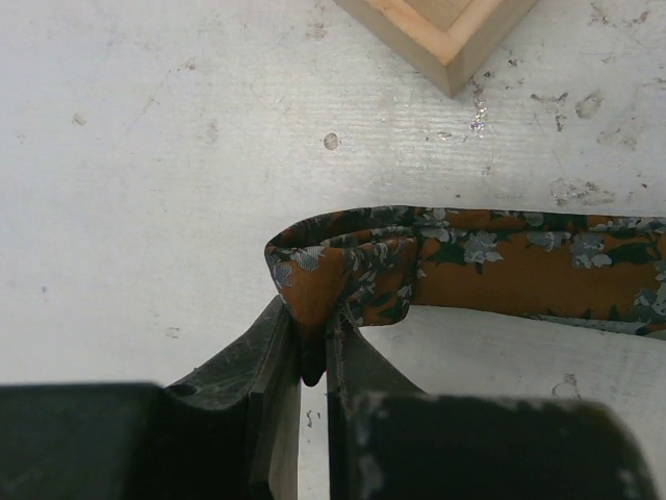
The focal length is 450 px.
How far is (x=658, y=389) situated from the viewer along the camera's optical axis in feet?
0.567

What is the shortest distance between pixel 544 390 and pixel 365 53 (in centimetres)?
15.7

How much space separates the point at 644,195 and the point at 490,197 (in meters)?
0.054

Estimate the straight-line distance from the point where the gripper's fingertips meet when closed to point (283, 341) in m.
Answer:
0.047

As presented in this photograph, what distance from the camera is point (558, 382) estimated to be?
0.183m

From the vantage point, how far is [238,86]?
0.671 feet

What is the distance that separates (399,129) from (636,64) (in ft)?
0.285

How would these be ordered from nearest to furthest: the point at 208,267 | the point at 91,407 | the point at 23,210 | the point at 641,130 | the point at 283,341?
the point at 91,407, the point at 283,341, the point at 641,130, the point at 208,267, the point at 23,210

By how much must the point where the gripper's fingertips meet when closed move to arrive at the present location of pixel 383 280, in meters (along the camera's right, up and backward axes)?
(0.024, 0.008, -0.005)

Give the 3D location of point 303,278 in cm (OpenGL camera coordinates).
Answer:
(-0.8, -0.7, -11.7)

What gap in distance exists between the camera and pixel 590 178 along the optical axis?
170mm

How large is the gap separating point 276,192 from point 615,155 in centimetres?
13.7

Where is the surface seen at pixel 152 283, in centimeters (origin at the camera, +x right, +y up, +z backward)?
(-9.4, -1.8, -23.2)

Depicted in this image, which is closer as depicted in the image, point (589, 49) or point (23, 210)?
point (589, 49)

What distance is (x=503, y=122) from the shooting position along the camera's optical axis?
176mm

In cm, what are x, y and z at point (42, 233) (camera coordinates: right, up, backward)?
(-16.3, 0.9, -24.9)

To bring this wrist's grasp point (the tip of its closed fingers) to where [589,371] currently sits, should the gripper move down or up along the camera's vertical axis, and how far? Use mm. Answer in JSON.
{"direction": "down", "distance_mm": 30}

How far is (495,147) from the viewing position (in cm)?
17.8

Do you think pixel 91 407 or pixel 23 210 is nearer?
pixel 91 407

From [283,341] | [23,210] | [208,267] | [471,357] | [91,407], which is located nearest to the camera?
[91,407]

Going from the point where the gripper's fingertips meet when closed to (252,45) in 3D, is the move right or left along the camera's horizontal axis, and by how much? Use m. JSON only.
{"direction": "left", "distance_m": 0.029}

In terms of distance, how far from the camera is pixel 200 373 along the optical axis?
0.084 m

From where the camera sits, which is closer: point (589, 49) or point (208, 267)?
point (589, 49)

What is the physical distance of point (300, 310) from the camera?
0.392 ft

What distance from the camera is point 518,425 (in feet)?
0.103

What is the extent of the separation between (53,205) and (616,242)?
0.268 meters

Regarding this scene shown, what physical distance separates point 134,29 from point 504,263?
0.657 feet
